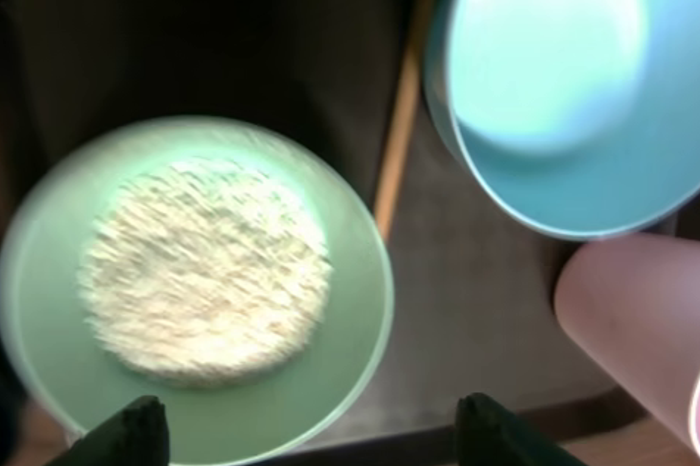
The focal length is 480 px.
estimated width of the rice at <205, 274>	9.2 centimetres.
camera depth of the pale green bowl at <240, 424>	17.8 centimetres.
